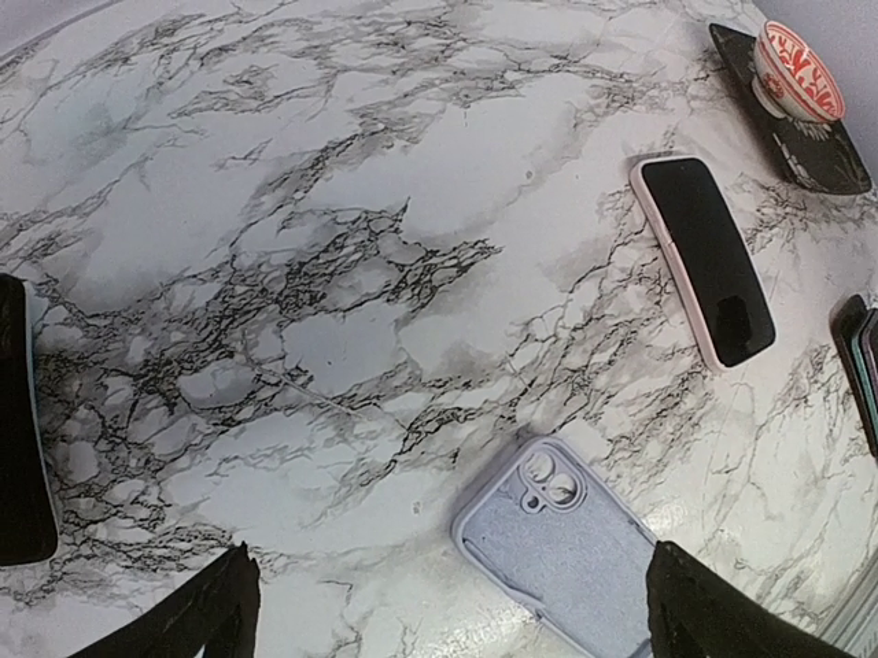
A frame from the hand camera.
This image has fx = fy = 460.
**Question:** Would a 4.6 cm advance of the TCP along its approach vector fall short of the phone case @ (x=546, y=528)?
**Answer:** Yes.

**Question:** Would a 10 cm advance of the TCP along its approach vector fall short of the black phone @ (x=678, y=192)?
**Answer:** Yes.

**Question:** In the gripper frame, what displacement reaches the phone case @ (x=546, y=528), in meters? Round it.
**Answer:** 0.05 m to the right, then 0.10 m down, then 0.10 m forward.

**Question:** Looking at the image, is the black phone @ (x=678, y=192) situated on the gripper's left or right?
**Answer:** Right.

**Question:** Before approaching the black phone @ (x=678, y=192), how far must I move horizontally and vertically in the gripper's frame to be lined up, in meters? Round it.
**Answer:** 0.15 m to the right, then 0.06 m up.

